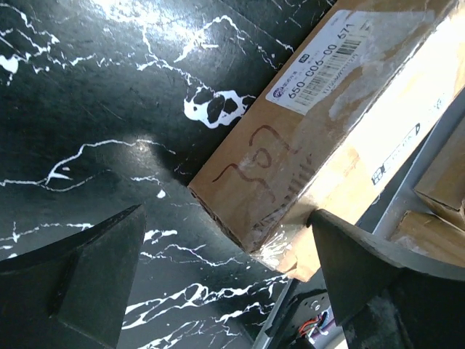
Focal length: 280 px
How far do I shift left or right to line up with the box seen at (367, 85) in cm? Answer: right 6.7cm
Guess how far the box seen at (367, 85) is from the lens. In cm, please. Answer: approximately 13.8cm
